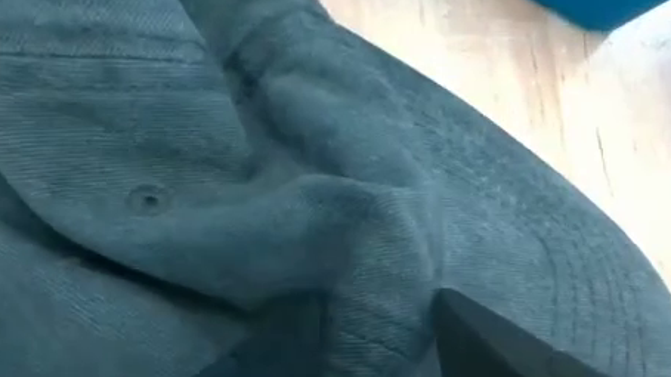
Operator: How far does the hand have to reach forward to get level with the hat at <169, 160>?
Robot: 1.6 cm
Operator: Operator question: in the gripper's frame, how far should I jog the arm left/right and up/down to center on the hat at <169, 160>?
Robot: 5.0 cm to the left; 3.1 cm up
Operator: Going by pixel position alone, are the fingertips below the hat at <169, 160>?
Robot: yes
